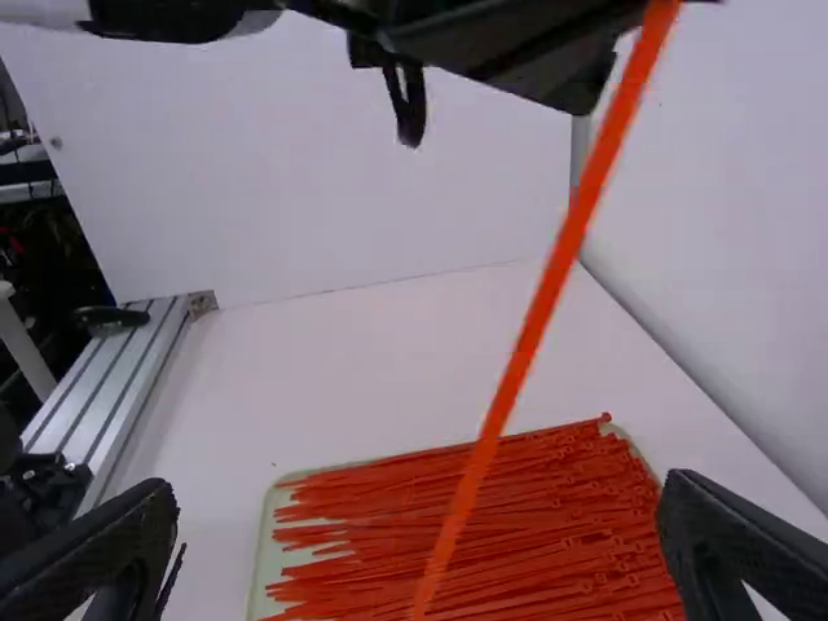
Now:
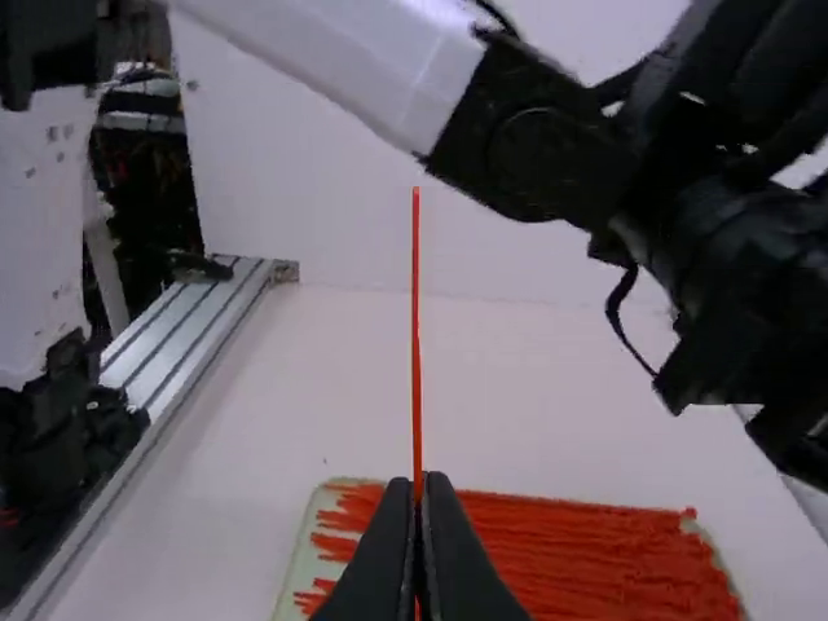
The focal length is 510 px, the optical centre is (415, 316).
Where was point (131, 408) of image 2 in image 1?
[69, 466]
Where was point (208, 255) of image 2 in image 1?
[121, 305]
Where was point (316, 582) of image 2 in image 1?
[284, 572]
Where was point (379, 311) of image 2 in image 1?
[301, 316]
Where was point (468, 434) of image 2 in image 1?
[403, 404]
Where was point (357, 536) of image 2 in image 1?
[318, 520]
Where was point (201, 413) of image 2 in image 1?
[145, 454]
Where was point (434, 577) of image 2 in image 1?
on the gripper
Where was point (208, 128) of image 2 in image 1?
[85, 182]
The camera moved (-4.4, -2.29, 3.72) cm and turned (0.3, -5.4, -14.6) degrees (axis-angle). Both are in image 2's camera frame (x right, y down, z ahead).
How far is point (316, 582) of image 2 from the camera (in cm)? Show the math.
Same point in image 1: (284, 572)
Lens distortion: small
With the camera's turn undone = (284, 572) rotated by (-0.3, 5.4, 14.6) degrees = (275, 534)
Disparity in y = 534 - 582 = -48 px
Pixels from centre = 534 - 316 = 218 px
Depth = (focal length × move down - pixels from centre × move ahead) / disparity = (510 × (-2.29) - 218 × 3.72) / (-48) = (-1167.9 - 810.96) / (-48) = -1978.86 / (-48) = 41.2 cm
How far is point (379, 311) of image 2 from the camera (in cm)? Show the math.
Same point in image 1: (301, 316)
Lens distortion: small
With the camera's turn undone = (301, 316) rotated by (-0.3, 5.4, 14.6) degrees = (353, 296)
Disparity in x = 353 - 379 = -26 px
Pixels from centre = 353 - 415 = -62 px
Depth = (focal length × move right - pixels from centre × move ahead) / disparity = (510 × (-4.4) - (-62) × 3.72) / (-26) = (-2244 - (-230.64)) / (-26) = -2013.36 / (-26) = 77.4 cm
